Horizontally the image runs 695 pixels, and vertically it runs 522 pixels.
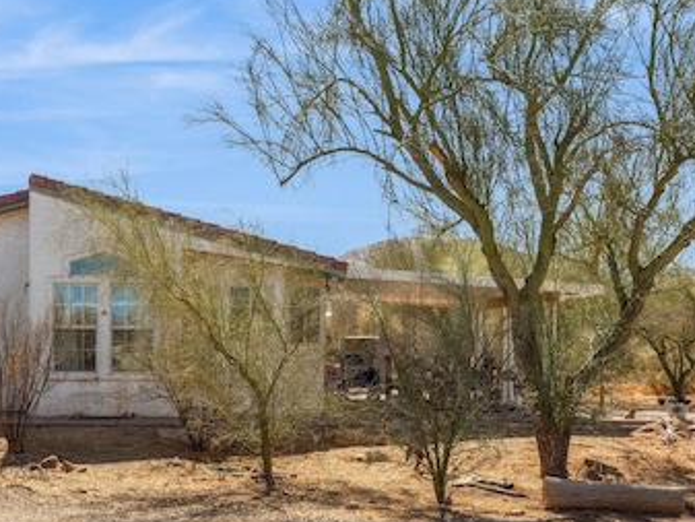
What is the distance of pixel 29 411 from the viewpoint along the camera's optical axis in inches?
597

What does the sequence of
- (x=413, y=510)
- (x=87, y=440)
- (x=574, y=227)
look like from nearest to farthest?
(x=413, y=510), (x=574, y=227), (x=87, y=440)

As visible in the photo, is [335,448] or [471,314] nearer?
[471,314]

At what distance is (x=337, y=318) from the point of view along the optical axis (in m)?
14.5

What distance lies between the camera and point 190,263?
12.8 meters

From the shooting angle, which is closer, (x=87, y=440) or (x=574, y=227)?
(x=574, y=227)

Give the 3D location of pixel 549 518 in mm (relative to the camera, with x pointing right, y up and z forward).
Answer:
(1981, -2524, 11020)

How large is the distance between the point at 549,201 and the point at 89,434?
762 centimetres

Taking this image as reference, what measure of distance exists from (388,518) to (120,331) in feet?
28.7

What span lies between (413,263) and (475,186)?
1637mm

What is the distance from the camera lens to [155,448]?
1552 cm

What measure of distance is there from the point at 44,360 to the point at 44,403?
70.5 inches

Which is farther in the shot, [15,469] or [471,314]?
[15,469]

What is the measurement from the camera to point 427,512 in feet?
36.6

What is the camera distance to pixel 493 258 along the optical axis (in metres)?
12.6

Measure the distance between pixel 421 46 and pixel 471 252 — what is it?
397 centimetres

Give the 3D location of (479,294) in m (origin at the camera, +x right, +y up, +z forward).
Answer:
(1.47, -0.37, 12.70)

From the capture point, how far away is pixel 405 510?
11.3 m

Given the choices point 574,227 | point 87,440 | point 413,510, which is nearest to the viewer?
point 413,510

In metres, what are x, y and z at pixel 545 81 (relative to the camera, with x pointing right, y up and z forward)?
(2.00, 1.81, 11.62)

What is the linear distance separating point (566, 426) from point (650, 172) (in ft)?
9.46

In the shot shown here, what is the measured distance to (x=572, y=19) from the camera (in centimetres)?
1142

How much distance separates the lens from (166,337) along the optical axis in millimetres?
13440
